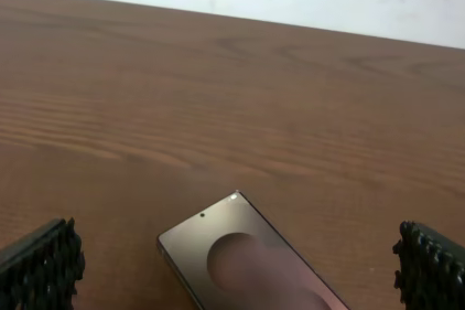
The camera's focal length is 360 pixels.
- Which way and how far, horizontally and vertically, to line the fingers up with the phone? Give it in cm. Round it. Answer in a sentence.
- Centering the claw on the phone means moving it 0 cm left and 13 cm down.
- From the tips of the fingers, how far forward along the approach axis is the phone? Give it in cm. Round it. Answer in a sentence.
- Counting only the direction the gripper points, the phone is ahead of the jaw tips by 10 cm.
